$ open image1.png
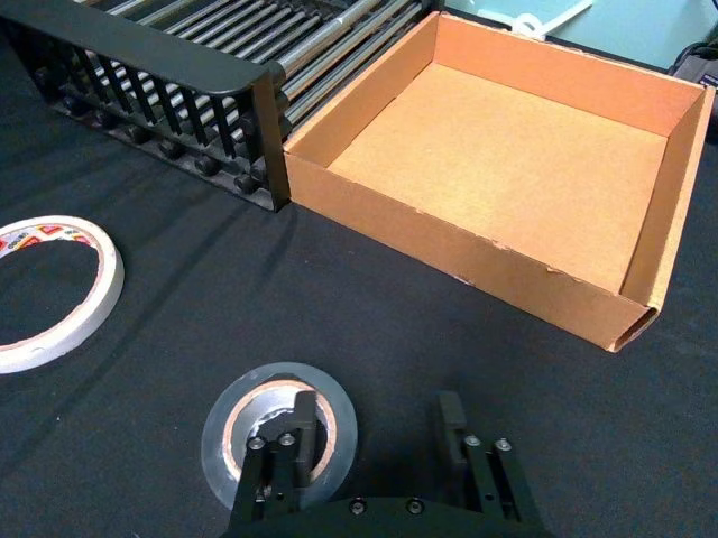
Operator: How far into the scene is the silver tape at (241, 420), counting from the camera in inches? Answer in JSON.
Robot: {"value_in": 7.2}
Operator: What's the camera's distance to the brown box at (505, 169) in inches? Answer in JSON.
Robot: {"value_in": 11.6}
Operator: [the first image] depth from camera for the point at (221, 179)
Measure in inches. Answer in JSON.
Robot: {"value_in": 10.9}
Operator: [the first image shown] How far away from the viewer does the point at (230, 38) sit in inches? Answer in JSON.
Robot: {"value_in": 15.1}
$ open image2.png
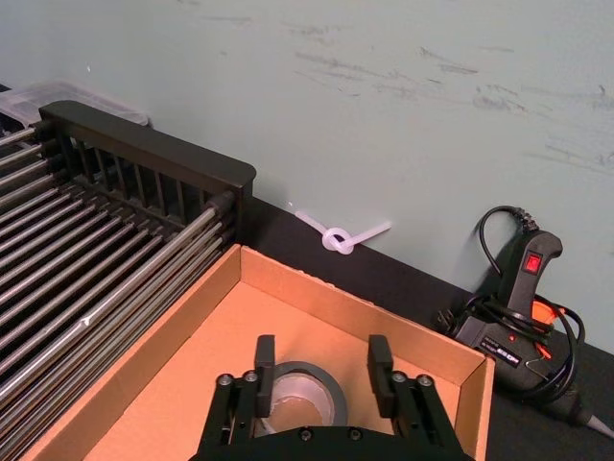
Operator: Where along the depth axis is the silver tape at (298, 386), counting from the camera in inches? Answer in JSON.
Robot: {"value_in": 9.7}
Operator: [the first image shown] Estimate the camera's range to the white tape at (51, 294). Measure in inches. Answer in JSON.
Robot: {"value_in": 9.0}
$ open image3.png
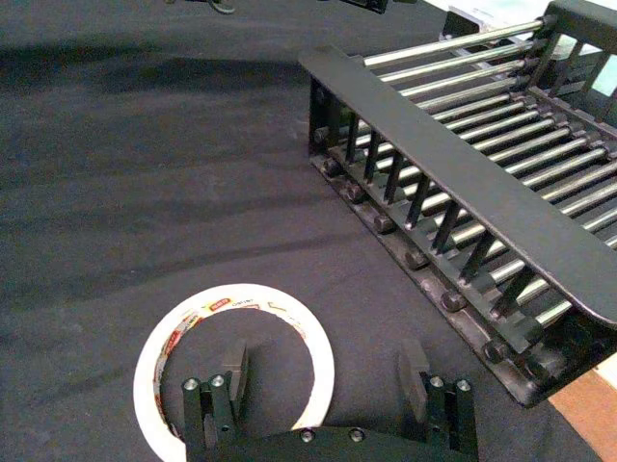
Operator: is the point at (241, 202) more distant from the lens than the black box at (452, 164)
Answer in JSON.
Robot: {"value": true}
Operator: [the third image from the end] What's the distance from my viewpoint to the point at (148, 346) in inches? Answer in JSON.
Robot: {"value_in": 8.4}
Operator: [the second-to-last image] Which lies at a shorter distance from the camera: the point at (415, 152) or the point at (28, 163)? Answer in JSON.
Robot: {"value": "point at (415, 152)"}
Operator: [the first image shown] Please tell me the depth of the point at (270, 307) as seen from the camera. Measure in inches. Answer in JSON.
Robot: {"value_in": 8.9}
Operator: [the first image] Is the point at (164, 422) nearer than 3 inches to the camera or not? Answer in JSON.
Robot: {"value": false}
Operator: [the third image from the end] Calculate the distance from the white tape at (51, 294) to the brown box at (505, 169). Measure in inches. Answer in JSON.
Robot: {"value_in": 11.0}
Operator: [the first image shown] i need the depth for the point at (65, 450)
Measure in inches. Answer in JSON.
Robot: {"value_in": 7.3}
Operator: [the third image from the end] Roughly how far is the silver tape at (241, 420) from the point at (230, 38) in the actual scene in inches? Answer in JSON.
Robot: {"value_in": 13.4}
